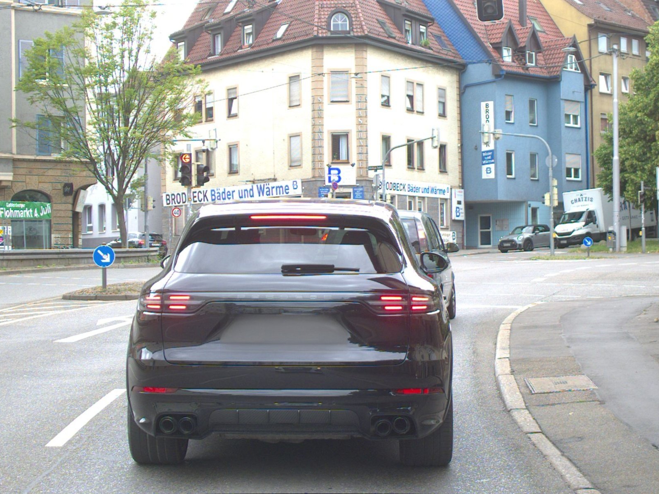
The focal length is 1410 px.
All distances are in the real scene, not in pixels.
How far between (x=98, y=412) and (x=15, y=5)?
5142 centimetres

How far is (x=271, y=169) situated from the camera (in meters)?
78.1

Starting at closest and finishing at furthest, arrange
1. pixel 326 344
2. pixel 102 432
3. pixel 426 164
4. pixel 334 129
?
pixel 326 344 → pixel 102 432 → pixel 334 129 → pixel 426 164

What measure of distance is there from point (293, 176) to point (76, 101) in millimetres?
20551

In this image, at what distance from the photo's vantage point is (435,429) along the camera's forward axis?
787cm

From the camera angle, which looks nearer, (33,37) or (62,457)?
(62,457)

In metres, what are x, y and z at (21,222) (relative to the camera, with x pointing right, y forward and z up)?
(-13.29, 60.74, 1.08)

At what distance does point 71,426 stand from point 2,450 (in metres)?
1.09

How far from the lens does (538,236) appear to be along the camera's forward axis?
75309mm

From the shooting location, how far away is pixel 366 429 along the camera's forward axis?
7.73m

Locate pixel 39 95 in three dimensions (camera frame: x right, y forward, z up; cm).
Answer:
(-1268, 6151, 659)

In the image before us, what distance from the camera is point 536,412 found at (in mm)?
11116

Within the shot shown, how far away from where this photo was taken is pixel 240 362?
7778mm

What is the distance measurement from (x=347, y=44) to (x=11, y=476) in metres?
66.7

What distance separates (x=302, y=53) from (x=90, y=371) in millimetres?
62733

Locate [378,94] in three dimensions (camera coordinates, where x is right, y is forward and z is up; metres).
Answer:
(2.56, 74.18, 7.96)

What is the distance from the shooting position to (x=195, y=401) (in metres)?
7.86

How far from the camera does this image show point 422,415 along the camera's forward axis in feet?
25.6

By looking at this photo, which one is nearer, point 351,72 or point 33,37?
point 33,37

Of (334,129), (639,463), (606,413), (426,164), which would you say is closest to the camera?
(639,463)

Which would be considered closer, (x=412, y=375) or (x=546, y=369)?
(x=412, y=375)

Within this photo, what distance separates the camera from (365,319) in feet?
26.2

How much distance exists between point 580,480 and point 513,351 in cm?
662
